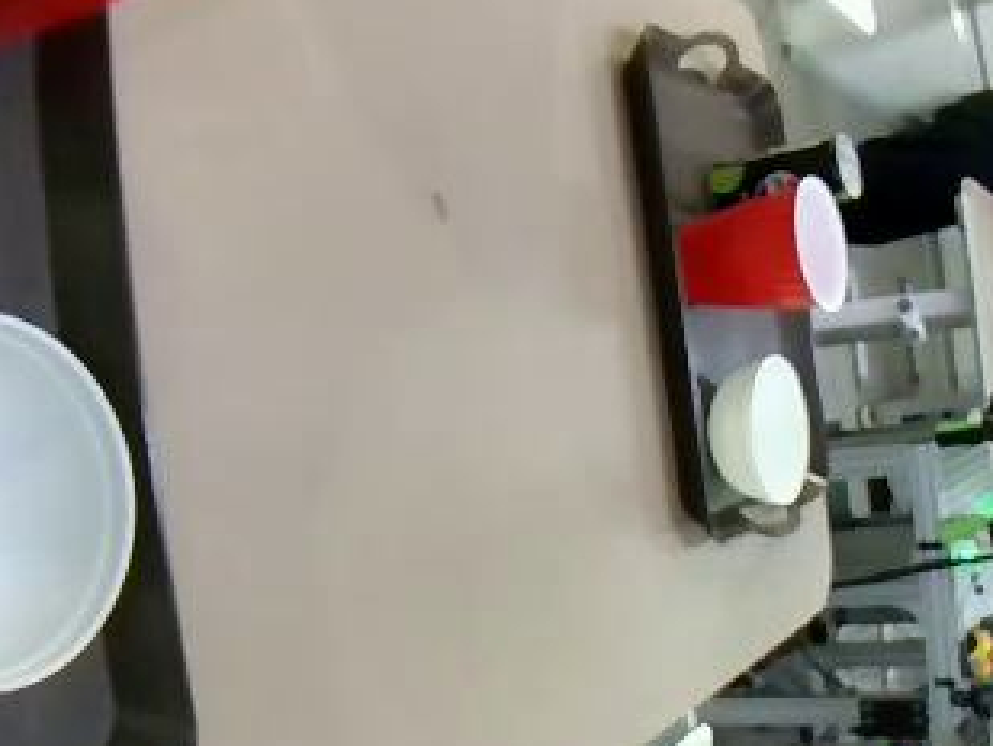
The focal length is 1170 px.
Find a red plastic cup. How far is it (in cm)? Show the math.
Pixel: (763, 255)
Edges: (761, 197), (761, 307)
Span in pixels = 307 - 197 = 110 px
True span: about 7.9 cm
Depth = focal length * true span / span in pixels = 1170 * 7.9 / 110 = 84.0 cm
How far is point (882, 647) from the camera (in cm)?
274.7
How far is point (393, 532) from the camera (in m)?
0.587
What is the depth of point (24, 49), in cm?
38.8
